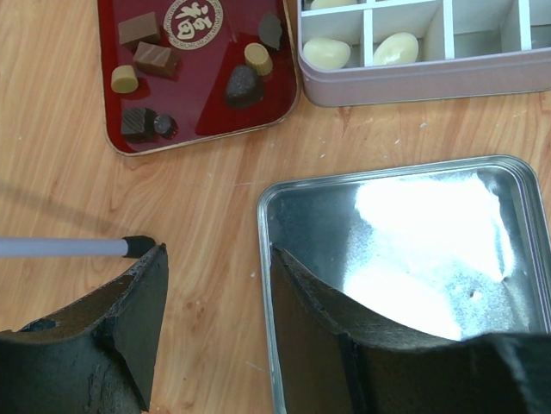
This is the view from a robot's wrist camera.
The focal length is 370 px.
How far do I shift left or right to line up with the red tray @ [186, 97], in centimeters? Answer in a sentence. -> The side-to-side move that centers the gripper on the red tray @ [186, 97] is 3.0cm to the left.
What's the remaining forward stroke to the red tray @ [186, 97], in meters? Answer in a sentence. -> The forward distance from the fingertips along the gripper's pointing direction to the red tray @ [186, 97] is 0.199m.
